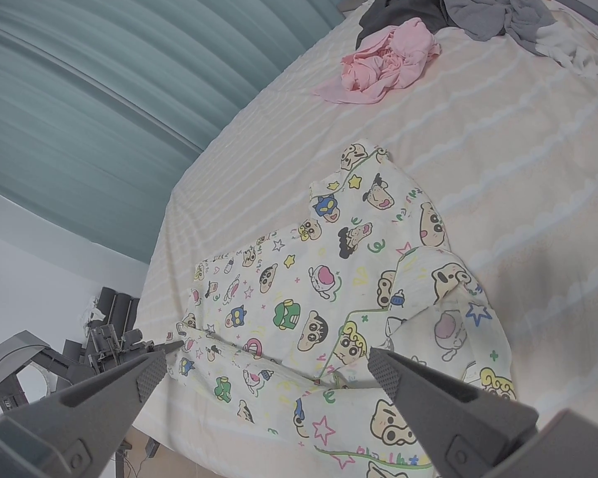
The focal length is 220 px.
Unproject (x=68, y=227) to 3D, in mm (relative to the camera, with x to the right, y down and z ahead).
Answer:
(-2317, -151, 1421)

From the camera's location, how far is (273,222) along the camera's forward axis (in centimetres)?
43.4

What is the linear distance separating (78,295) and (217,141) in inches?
83.69

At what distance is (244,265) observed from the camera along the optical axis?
43.0 centimetres

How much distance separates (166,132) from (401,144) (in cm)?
150.9

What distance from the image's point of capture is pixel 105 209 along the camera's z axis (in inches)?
57.89

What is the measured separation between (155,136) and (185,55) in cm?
59.1

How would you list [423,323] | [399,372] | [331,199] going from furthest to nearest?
[331,199] > [423,323] > [399,372]

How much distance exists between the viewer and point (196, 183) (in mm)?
995

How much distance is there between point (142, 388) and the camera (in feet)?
0.19

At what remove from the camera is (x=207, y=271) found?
507 millimetres

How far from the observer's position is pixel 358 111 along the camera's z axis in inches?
16.42

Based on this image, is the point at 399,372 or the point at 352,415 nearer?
the point at 399,372

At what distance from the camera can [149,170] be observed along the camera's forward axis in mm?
1380

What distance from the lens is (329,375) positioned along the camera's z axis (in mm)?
224

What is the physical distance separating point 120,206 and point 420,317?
2.18 meters

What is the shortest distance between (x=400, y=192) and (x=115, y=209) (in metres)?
2.18

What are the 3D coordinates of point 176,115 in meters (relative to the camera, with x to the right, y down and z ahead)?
(-0.781, -0.837, 1.164)

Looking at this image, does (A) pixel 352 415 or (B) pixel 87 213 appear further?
(B) pixel 87 213

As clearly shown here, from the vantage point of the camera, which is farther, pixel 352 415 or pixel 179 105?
pixel 179 105

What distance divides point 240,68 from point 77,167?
1.48m

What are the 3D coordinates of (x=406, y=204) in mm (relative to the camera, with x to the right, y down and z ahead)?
(131, -41, 252)

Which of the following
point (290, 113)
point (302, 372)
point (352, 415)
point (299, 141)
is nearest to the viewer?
point (352, 415)
